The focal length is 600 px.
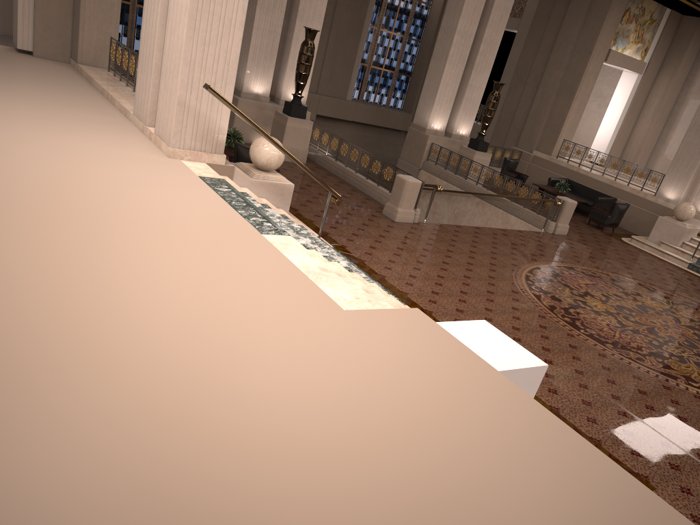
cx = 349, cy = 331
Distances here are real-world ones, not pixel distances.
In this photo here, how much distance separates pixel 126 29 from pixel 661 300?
17.2 m

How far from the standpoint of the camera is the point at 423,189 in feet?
56.5

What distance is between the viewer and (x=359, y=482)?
9.60 ft

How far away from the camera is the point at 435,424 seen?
358cm

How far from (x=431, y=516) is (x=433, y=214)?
15.1 metres

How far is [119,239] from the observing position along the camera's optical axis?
482 centimetres

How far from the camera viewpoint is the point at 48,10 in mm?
11387

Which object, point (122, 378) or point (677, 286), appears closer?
point (122, 378)

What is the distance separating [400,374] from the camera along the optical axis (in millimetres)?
4019

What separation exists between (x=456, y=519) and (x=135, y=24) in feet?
66.6

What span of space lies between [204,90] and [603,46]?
15.8 m

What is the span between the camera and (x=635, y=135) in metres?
22.2

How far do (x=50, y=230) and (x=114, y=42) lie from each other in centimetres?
874

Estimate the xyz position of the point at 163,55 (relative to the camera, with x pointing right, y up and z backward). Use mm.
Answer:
(-2316, 3430, -7487)

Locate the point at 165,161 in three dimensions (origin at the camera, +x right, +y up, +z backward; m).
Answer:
(-2.23, 2.05, -7.28)

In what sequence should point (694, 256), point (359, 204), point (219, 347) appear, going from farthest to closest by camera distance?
point (694, 256), point (359, 204), point (219, 347)

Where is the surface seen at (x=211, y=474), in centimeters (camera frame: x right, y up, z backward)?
(-62, -64, -272)

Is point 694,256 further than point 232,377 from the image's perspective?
Yes

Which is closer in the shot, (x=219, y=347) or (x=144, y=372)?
(x=144, y=372)

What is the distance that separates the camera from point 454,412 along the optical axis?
3.76 m

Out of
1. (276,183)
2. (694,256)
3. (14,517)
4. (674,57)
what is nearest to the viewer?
(14,517)

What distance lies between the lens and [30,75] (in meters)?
9.89

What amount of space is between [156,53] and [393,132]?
61.4ft
